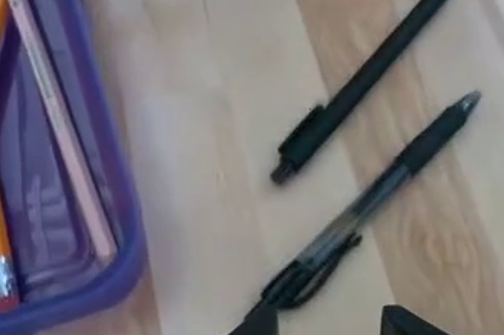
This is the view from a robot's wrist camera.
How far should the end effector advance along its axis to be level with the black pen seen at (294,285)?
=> The black pen seen at (294,285): 7.3 cm.
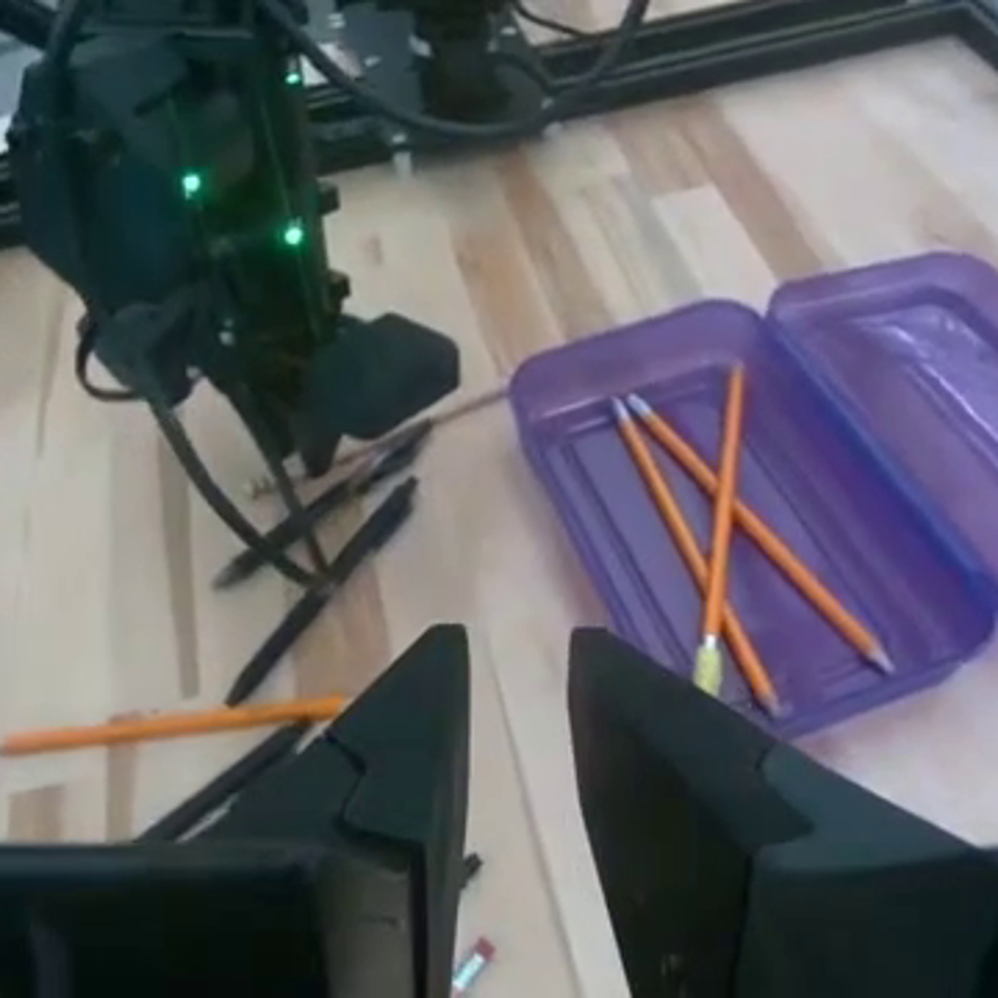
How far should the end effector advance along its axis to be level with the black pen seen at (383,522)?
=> The black pen seen at (383,522): 32.3 cm.
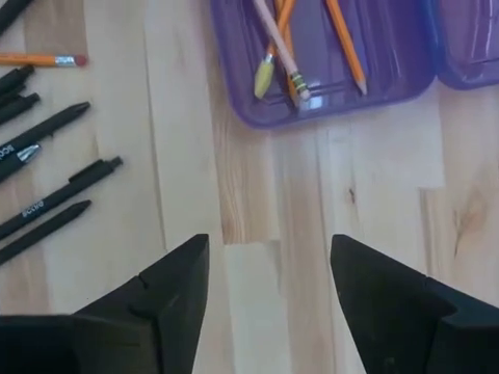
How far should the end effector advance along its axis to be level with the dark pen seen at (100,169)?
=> The dark pen seen at (100,169): 14.3 cm.
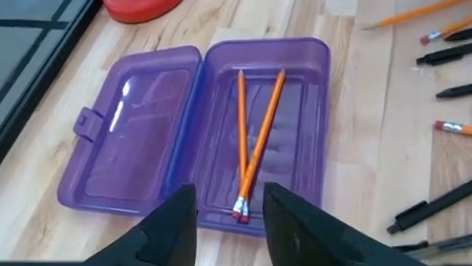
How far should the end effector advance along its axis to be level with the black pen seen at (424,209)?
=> The black pen seen at (424,209): 14.9 cm.
